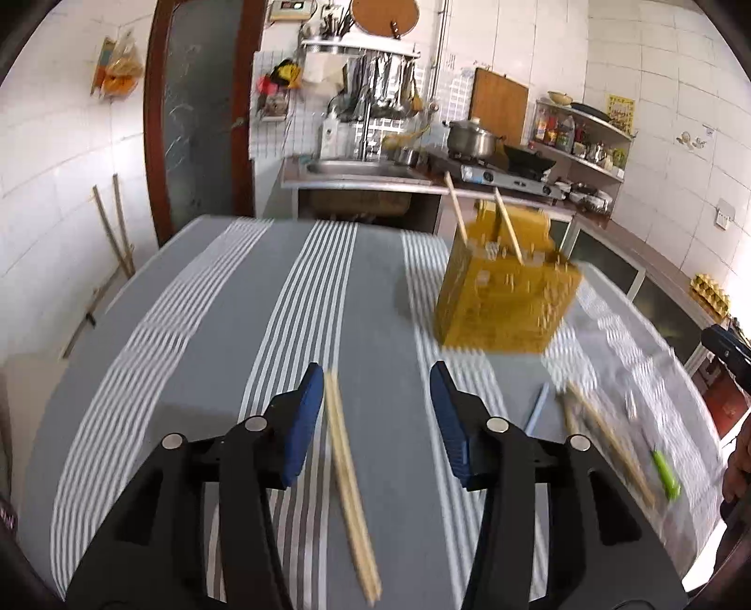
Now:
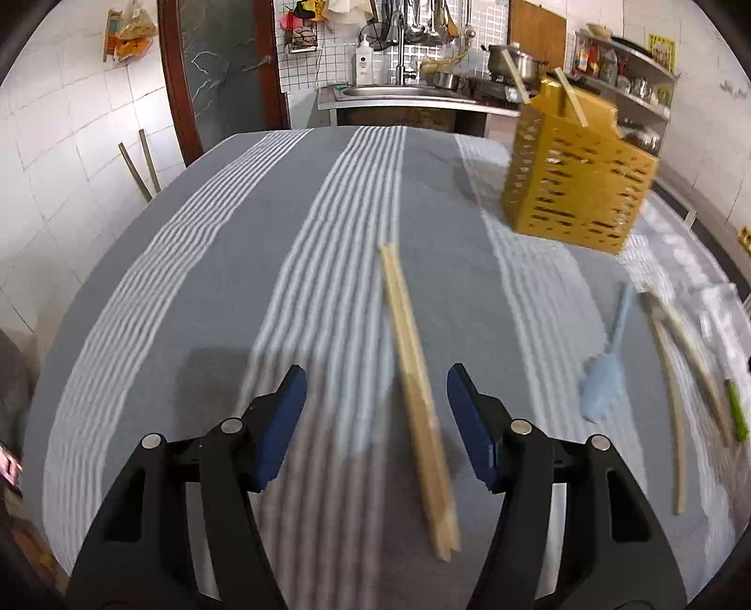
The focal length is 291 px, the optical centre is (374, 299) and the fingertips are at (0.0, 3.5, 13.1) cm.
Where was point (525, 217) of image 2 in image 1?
[453, 333]
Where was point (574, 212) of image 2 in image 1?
[498, 327]
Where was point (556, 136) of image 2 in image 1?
[483, 267]
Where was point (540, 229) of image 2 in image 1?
[465, 342]
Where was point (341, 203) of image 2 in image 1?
[294, 318]
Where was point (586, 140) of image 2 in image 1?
[510, 268]
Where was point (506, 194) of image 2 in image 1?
[438, 311]
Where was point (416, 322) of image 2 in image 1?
[348, 437]
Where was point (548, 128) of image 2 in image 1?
[476, 262]
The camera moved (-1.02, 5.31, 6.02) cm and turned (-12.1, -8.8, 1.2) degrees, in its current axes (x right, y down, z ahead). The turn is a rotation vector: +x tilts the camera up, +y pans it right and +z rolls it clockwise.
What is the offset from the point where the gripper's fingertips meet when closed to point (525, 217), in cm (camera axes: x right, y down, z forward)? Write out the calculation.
Same point in image 1: (453, 333)
Lens distortion: too large to triangulate
Depth ≈ 25.1 cm
Right of the camera ≈ 14.9 cm
Down from the camera ≈ -8.2 cm
Offset = (right, down, depth) - fingertips = (14.9, -8.2, 25.1) - (0.0, 3.5, 13.1) = (14.9, -11.7, 12.0) cm
Between the fingers? no
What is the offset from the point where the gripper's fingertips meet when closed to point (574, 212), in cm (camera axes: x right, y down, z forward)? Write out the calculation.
Same point in image 1: (498, 327)
Lens distortion: too large to triangulate
Depth ≈ 23.3 cm
Right of the camera ≈ 20.2 cm
Down from the camera ≈ -8.8 cm
Offset = (right, down, depth) - fingertips = (20.2, -8.8, 23.3) - (0.0, 3.5, 13.1) = (20.2, -12.3, 10.2) cm
Between the fingers? no
